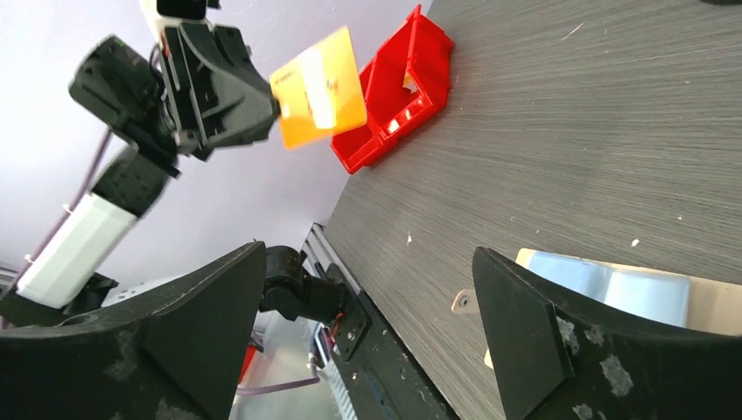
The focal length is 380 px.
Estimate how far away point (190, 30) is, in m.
0.30
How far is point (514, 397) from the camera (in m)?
0.11
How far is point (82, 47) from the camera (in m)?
0.62
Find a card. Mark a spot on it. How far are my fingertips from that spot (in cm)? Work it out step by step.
Where the fingertips would meet: at (365, 254), depth ≈ 14.9 cm
Card: at (315, 83), depth ≈ 23.6 cm
Ahead = object depth − fingertip depth = 23.6 − 14.9 = 8.7 cm
Right of the fingertips ≈ -3.3 cm
Down from the fingertips ≈ -9.7 cm
Total distance = √(ahead² + right² + down²) = √(8.7² + (-3.3)² + (-9.7)²) = 13.4 cm
